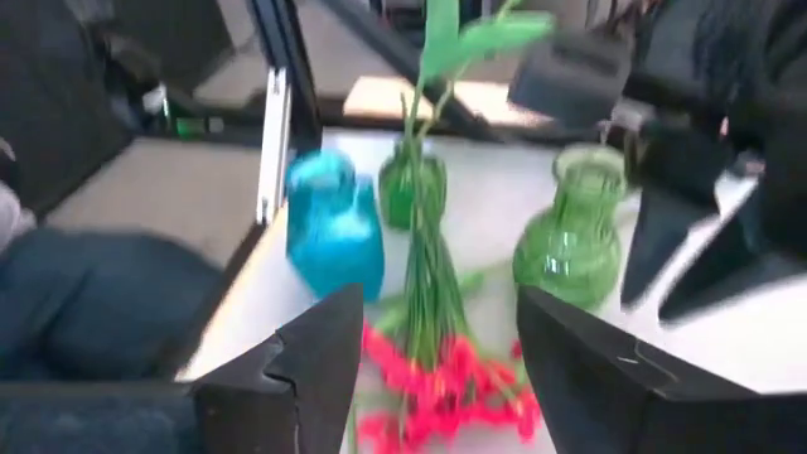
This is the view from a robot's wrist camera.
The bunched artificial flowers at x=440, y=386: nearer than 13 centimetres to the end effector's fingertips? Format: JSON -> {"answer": false}
